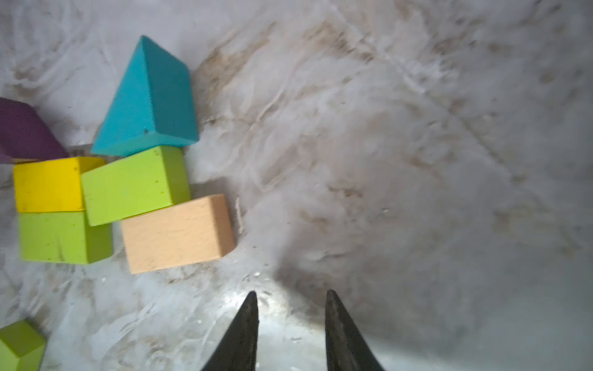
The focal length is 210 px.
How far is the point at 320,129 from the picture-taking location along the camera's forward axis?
0.10 meters

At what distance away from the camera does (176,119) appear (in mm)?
102

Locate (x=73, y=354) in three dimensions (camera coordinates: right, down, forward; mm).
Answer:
(-156, 114, 149)

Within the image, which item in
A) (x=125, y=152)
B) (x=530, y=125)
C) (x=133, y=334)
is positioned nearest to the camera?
(x=530, y=125)

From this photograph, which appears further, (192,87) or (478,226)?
(192,87)

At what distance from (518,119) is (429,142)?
32 mm

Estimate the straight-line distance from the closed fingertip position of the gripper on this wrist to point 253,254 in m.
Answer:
0.03

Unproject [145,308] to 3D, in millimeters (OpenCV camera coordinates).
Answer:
(-92, 73, 131)

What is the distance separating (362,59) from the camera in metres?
0.10

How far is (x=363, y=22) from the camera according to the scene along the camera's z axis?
0.311ft

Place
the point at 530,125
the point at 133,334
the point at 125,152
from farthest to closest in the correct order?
the point at 133,334
the point at 125,152
the point at 530,125

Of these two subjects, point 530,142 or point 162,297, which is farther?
point 162,297

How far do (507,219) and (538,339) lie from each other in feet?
0.15

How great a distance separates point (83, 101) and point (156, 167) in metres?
0.09

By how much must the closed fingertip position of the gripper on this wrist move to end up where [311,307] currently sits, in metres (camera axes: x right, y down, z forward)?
(0.009, 0.008, 0.010)

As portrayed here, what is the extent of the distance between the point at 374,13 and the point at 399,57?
0.02m

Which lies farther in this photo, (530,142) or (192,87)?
(192,87)

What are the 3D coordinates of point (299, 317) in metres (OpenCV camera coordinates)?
(0.004, 0.064, 0.107)

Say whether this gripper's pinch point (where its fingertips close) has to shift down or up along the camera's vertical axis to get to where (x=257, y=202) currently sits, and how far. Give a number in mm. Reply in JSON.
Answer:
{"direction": "up", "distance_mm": 41}

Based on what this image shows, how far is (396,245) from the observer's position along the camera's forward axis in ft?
0.31

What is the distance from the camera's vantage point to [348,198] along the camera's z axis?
0.325ft

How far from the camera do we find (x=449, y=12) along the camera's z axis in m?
0.09

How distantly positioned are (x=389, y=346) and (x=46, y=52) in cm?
27.3

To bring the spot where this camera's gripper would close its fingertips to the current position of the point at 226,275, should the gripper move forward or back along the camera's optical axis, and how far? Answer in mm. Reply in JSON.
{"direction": "forward", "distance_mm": 21}

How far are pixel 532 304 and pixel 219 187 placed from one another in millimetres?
147

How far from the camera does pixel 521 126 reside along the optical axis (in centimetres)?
8.2

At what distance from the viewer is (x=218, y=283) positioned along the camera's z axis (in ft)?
0.39
